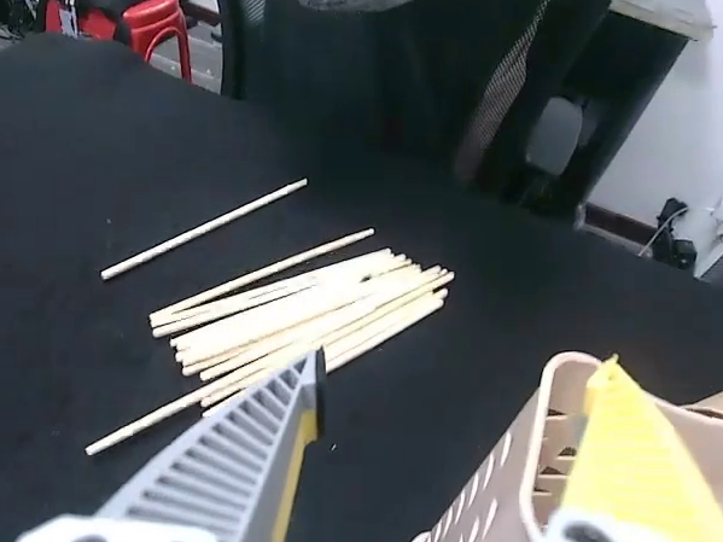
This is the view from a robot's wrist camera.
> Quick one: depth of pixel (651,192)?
62.9 inches
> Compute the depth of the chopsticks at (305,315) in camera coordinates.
15.8 inches
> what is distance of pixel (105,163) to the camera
19.2 inches
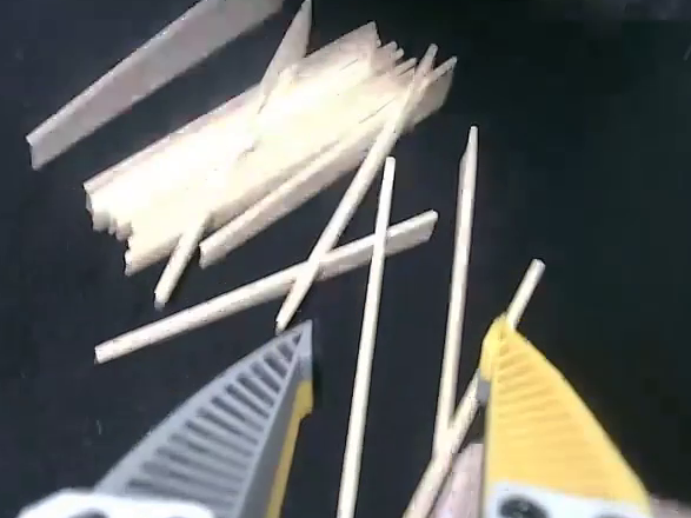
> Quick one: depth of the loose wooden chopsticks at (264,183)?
13.6 inches
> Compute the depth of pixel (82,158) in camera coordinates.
13.3 inches
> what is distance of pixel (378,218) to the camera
13.4 inches
